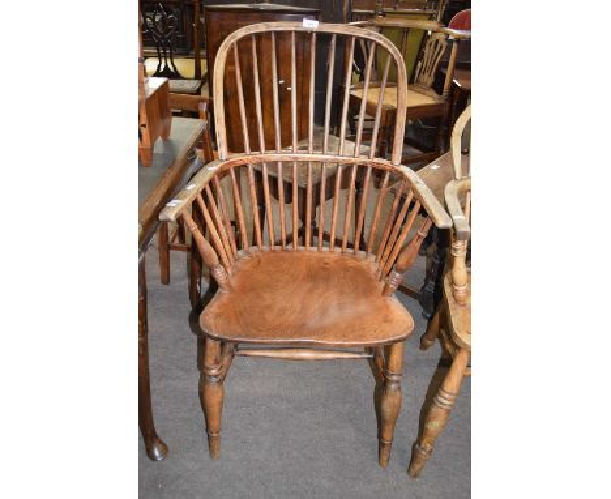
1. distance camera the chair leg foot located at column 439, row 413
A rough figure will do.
2.0 m
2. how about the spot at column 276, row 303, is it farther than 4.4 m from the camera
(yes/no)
no
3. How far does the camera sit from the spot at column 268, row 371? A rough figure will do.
2.6 m
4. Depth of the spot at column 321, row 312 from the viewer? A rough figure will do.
2.0 m
